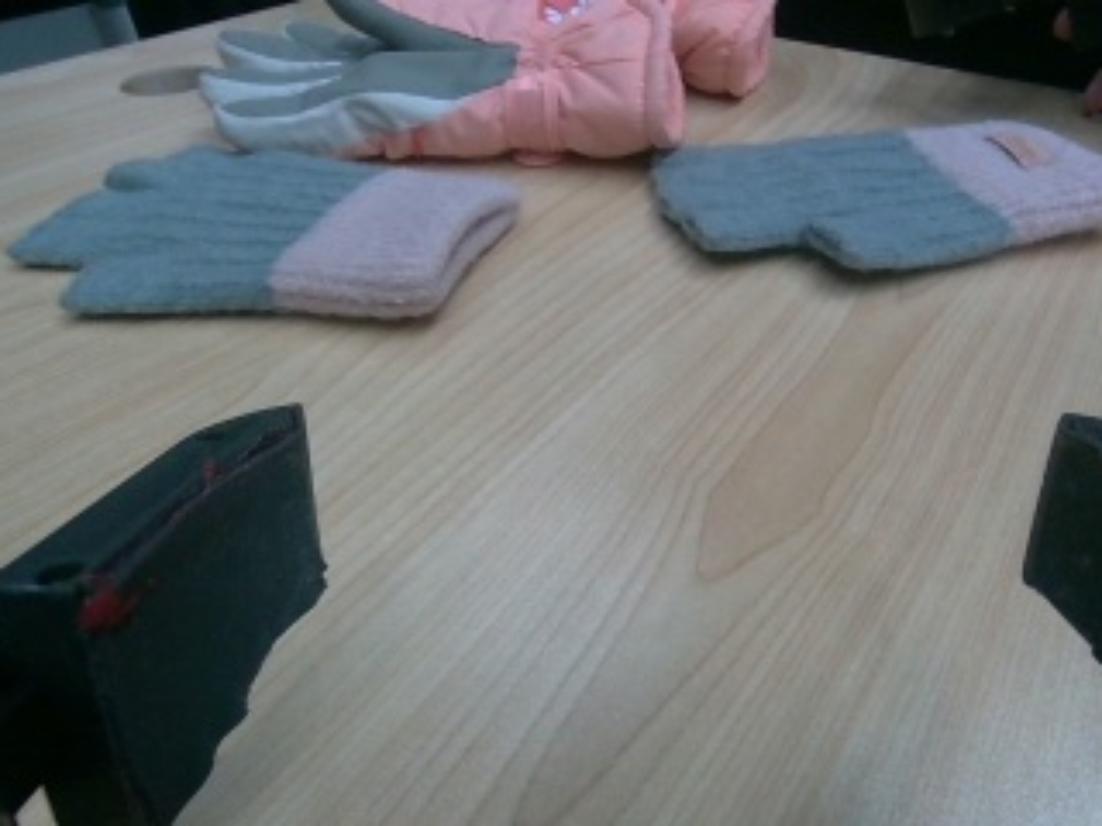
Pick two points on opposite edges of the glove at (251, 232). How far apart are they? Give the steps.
Physical size ≈ 16.0 cm
Opposite edges: (29, 232), (504, 232)
Size in pixels = 504 - 29 = 475 px
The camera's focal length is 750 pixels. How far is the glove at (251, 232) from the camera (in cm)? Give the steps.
Distance = focal length · physical size / size in pixels = 750 · 16.0 / 475 = 25.3 cm
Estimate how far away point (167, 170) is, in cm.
27.7
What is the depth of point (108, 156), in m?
0.319
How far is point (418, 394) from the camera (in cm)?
19.8
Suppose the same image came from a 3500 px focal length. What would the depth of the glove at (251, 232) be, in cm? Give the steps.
Distance = focal length · physical size / size in pixels = 3500 · 16.0 / 475 = 117.9 cm
